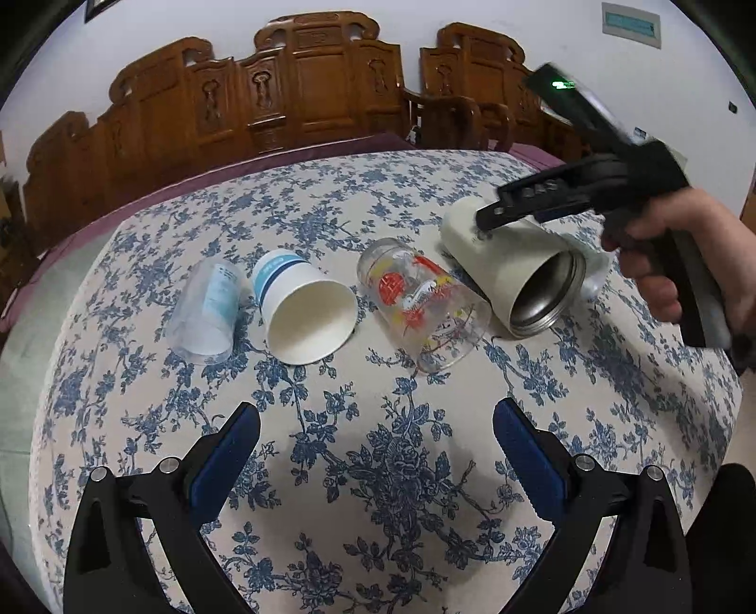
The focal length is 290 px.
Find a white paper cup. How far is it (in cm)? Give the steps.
Location: (308, 312)
Edge pixels: (261, 314), (351, 290)
Apparent size = √((351 - 261)² + (314 - 290)²) = 93 px
Actual size ≈ 6.4 cm
Depth = focal length · actual size / apparent size = 290 · 6.4 / 93 = 20.0 cm
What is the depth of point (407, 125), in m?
1.022
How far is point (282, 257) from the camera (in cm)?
22.4
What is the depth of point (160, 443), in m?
0.165
